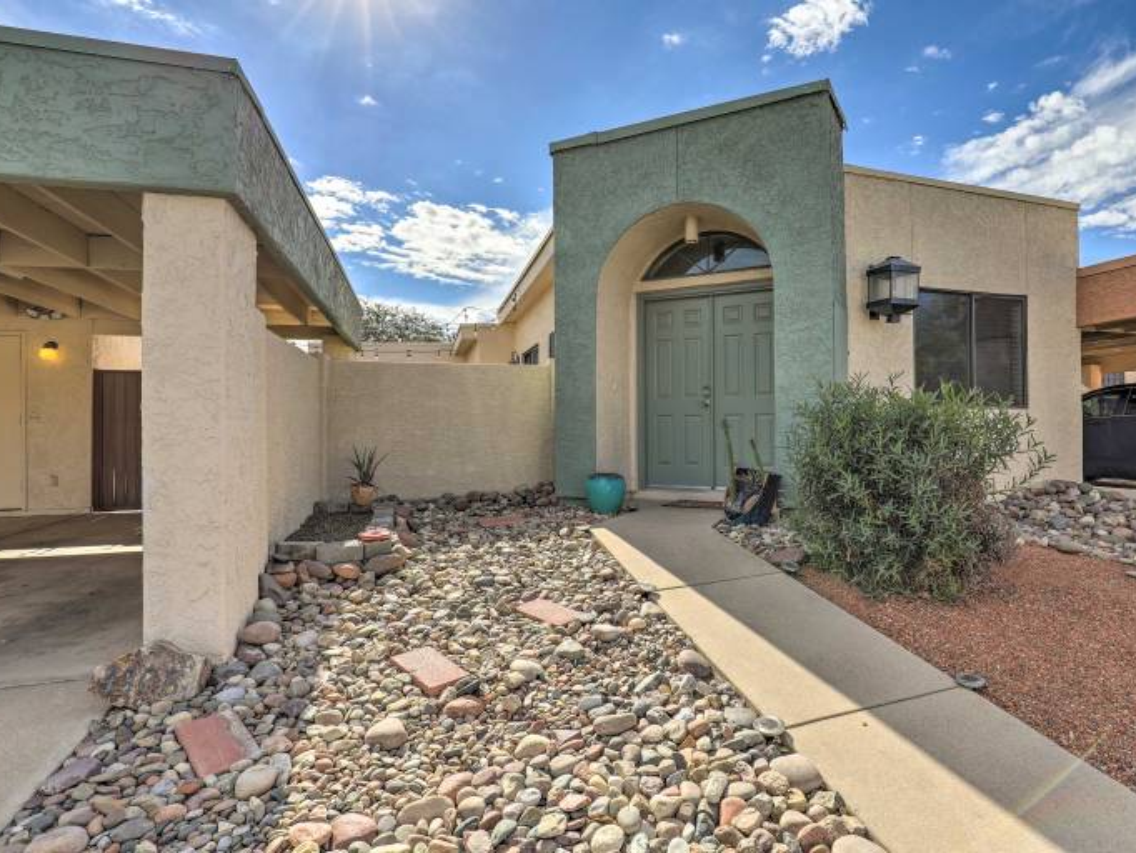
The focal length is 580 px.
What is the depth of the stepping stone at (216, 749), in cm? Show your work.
Edge pixels: (185, 755), (245, 726)
Actual span ≈ 25.9 cm
Span in the image = sqrt((245 - 185)^2 + (755 - 726)^2) = 67 px
Distance from the camera = focal length * actual span / span in the image = 580 * 25.9 / 67 = 224.2 cm
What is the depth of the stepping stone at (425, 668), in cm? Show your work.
Edge pixels: (396, 654), (441, 693)
Actual span ≈ 29.1 cm
Span in the image = sqrt((441 - 396)^2 + (693 - 654)^2) = 60 px
Distance from the camera = focal length * actual span / span in the image = 580 * 29.1 / 60 = 281.3 cm
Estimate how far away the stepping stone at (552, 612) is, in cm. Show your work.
Edge pixels: (520, 602), (580, 622)
Actual span ≈ 37.1 cm
Span in the image = sqrt((580 - 520)^2 + (622 - 602)^2) = 63 px
Distance from the camera = focal length * actual span / span in the image = 580 * 37.1 / 63 = 341.6 cm
